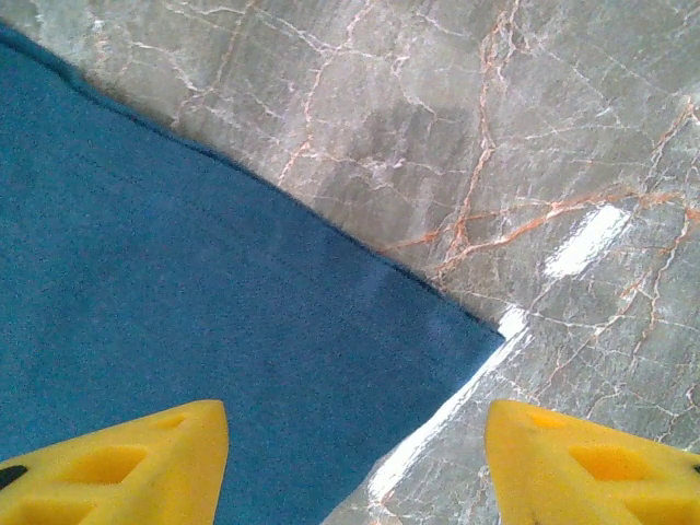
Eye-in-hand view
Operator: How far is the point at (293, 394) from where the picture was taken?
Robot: 0.161 m
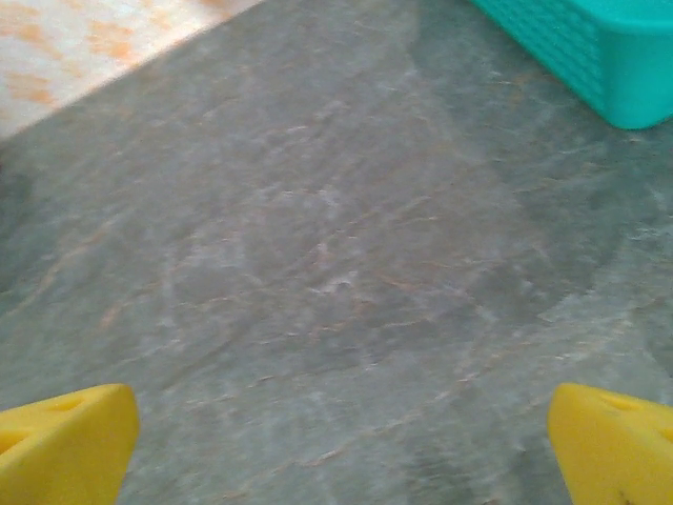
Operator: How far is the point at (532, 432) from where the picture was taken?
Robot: 0.186 m
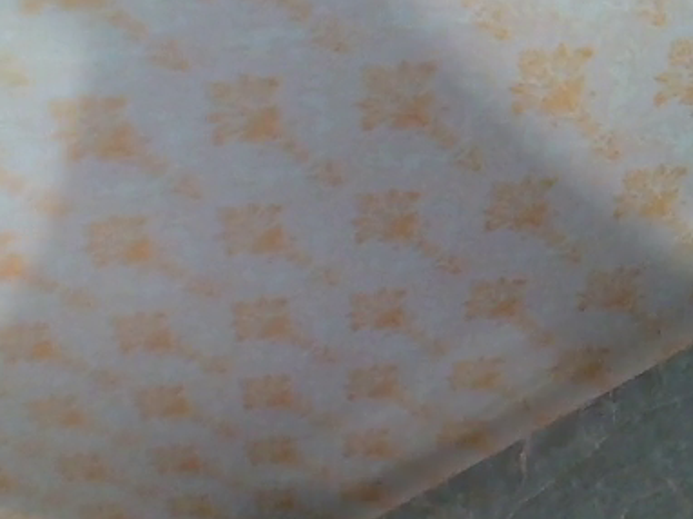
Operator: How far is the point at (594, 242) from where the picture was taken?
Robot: 0.522 m
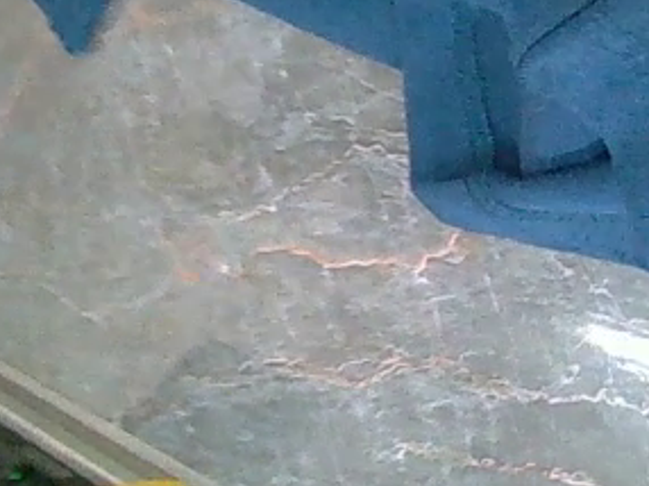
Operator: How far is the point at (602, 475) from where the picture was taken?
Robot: 0.236 m
